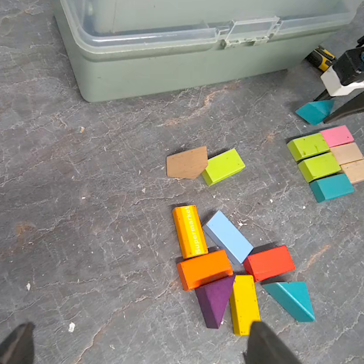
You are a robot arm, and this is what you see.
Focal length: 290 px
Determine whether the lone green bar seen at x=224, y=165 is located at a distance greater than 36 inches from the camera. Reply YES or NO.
NO
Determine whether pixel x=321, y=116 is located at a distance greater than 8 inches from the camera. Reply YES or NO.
YES
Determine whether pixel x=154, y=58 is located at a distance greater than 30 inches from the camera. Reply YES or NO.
NO
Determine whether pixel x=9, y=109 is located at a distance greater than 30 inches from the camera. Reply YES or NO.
NO
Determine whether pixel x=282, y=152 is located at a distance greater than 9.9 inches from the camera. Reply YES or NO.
YES
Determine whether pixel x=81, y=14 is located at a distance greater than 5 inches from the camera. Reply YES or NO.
YES
